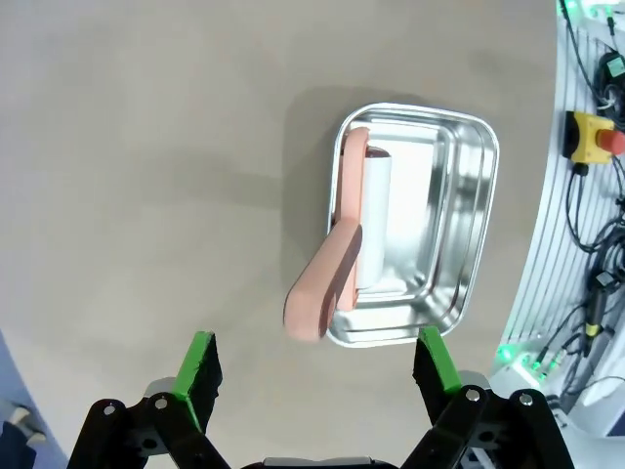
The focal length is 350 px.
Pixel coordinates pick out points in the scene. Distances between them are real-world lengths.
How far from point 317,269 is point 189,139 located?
163 mm

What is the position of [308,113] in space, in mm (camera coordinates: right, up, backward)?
(-3, 97, -261)

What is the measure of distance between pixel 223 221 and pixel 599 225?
0.692 m

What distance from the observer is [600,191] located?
0.511 metres

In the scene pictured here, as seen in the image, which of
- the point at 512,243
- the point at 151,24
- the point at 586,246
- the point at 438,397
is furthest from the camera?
the point at 586,246

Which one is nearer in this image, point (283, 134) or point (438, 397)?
point (438, 397)

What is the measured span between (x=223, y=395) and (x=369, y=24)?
37.8 cm

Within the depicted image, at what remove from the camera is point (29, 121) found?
0.717 feet

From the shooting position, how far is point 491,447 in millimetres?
89

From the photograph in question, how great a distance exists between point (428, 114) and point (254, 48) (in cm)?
13.6

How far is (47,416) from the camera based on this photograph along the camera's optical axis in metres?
0.326

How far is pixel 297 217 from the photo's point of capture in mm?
290

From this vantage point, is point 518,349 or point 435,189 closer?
point 435,189

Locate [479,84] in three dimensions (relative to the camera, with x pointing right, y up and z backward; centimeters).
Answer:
(14.9, 13.8, -27.0)

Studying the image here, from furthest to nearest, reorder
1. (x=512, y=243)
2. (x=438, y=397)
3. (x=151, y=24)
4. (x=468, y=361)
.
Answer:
(x=468, y=361), (x=512, y=243), (x=151, y=24), (x=438, y=397)

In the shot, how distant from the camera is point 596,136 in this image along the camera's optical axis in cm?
40.4

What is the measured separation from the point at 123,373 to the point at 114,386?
0.087ft

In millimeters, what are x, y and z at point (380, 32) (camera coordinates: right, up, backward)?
(54, 164, -245)

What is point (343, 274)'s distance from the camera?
0.174m

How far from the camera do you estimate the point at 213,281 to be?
297mm

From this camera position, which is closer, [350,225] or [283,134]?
[350,225]

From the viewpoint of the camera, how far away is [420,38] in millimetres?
250

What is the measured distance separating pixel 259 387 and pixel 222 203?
199mm
